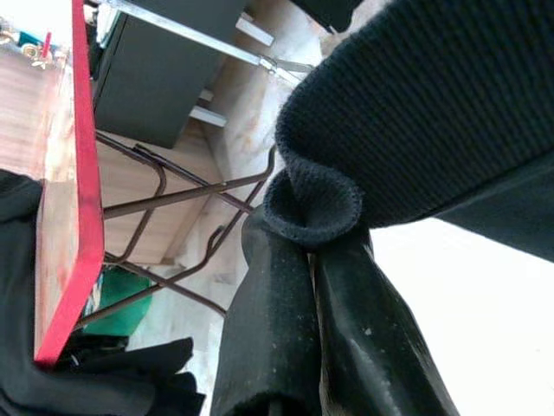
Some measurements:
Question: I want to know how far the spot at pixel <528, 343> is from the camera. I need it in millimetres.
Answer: 618

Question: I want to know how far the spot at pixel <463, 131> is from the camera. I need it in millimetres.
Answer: 68

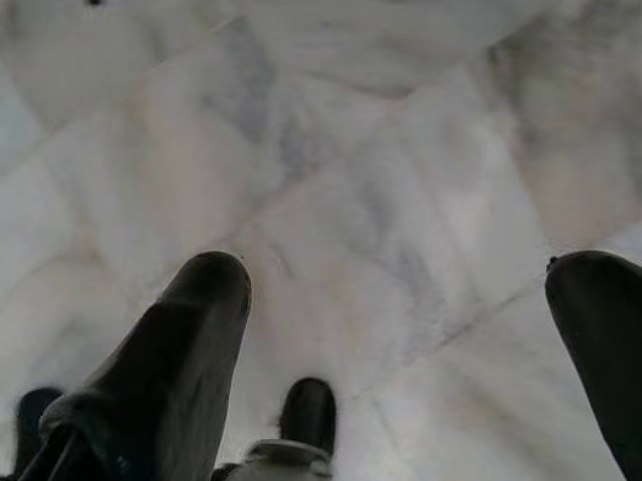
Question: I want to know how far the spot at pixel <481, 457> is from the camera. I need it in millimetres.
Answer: 635

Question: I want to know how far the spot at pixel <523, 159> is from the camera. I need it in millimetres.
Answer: 682

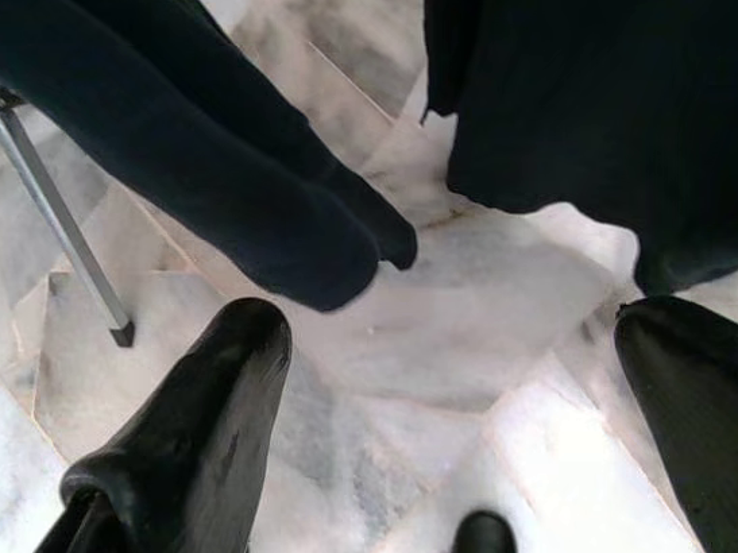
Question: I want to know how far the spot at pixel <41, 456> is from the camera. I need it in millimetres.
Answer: 745

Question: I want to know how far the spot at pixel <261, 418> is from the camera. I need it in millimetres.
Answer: 85

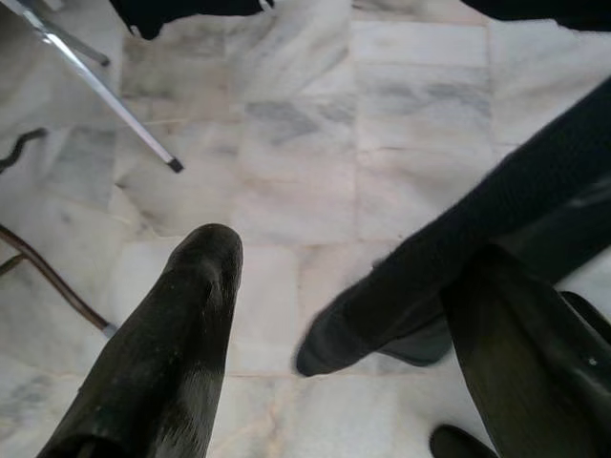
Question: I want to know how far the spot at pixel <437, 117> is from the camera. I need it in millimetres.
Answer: 835

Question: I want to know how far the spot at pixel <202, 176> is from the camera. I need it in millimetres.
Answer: 897

